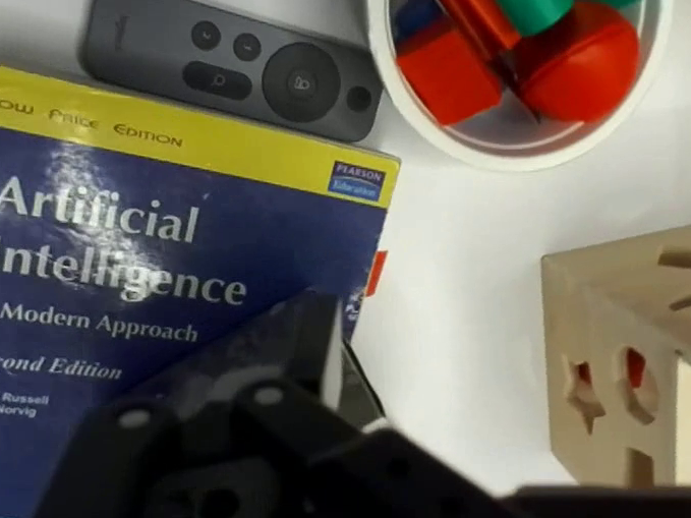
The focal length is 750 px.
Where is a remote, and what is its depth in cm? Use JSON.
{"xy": [176, 49], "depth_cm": 34.9}
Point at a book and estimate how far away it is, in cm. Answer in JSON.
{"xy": [150, 214], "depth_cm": 33.0}
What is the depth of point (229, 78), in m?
0.359
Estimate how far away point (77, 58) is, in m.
0.343
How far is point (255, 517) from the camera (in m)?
0.115
